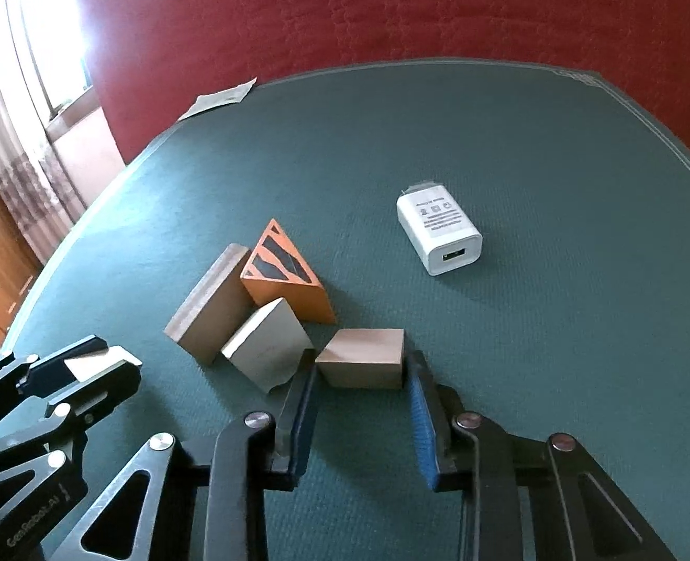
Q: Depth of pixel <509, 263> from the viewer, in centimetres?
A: About 14.9 centimetres from the camera.
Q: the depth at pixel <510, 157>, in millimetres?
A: 208 millimetres from the camera.
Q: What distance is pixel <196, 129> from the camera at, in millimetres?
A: It's roughly 411 millimetres from the lens.
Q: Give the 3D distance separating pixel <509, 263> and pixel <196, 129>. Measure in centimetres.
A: Close to 45.9 centimetres.
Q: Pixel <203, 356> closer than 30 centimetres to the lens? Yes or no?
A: yes
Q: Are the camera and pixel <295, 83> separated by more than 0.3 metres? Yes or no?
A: yes
